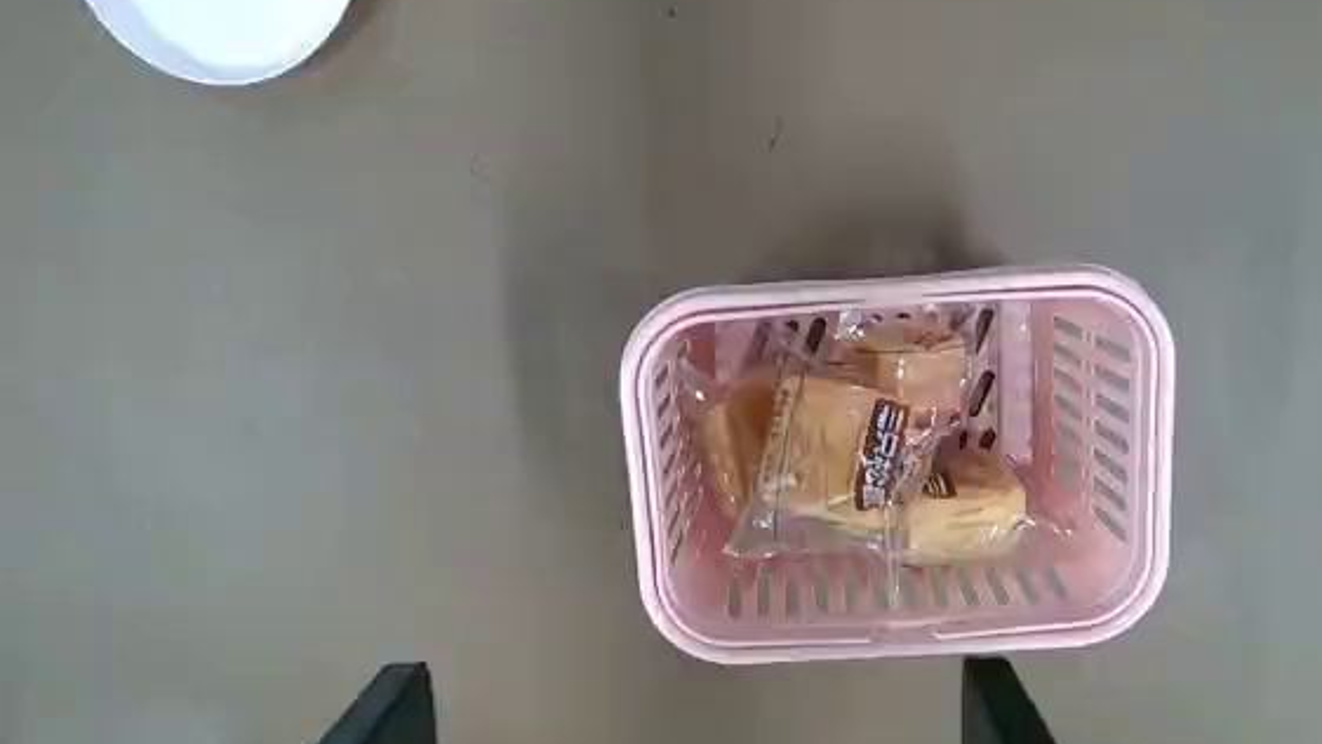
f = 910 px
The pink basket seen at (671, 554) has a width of 19 cm.
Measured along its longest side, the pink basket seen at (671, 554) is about 27 cm.
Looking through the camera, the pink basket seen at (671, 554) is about 49 cm away.
